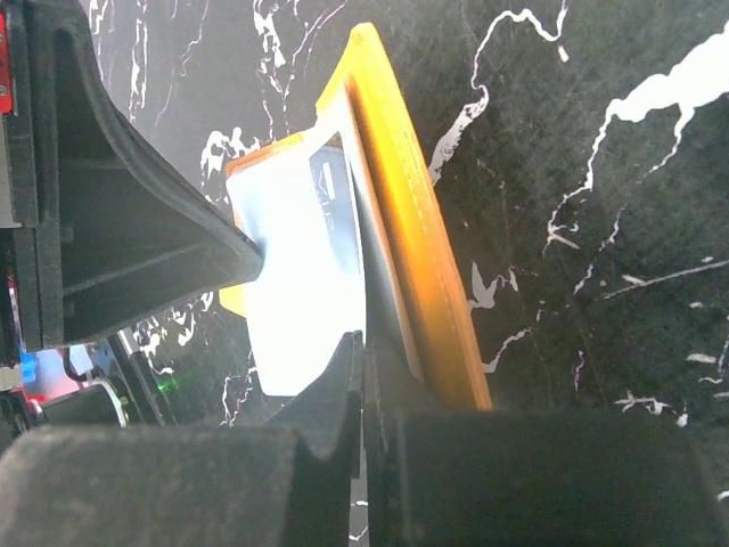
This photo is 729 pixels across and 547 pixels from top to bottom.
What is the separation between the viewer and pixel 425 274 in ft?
0.366

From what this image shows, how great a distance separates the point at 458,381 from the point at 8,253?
11.7 centimetres

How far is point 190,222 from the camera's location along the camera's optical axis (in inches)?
6.56

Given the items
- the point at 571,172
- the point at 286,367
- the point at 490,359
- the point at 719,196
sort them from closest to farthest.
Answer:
the point at 719,196, the point at 571,172, the point at 490,359, the point at 286,367

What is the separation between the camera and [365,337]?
12.9 centimetres

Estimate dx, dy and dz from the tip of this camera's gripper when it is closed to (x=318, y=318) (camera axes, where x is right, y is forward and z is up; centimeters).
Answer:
(-1.8, 3.6, 0.4)

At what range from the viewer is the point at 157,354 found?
350 mm

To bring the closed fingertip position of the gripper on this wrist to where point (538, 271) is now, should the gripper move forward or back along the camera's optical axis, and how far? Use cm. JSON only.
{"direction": "back", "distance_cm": 2.2}

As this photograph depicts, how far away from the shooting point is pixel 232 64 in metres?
0.206

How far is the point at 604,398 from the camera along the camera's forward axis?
0.121 meters

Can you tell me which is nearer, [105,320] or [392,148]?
[392,148]

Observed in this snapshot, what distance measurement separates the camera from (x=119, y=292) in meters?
0.165

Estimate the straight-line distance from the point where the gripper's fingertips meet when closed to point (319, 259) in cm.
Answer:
4.3

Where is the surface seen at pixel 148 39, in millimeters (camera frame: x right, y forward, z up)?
(-112, 256, 121)

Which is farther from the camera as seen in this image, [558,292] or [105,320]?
[105,320]

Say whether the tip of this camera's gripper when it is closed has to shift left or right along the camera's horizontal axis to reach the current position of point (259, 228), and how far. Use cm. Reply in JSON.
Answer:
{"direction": "left", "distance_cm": 4.4}

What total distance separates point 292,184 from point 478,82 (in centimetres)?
8.0

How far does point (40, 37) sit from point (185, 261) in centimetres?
9.0

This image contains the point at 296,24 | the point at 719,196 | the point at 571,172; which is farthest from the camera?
the point at 296,24

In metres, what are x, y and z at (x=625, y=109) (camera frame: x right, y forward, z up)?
(0.056, 0.105, 0.035)

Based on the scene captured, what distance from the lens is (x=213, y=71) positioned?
21.9cm

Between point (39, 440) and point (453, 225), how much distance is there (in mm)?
123

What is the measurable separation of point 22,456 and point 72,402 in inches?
16.43

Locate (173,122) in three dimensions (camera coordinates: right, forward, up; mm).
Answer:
(-98, 256, 78)

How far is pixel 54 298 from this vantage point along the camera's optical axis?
0.448 feet

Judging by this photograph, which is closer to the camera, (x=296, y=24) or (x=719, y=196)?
(x=719, y=196)

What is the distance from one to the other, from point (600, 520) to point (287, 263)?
0.171 m
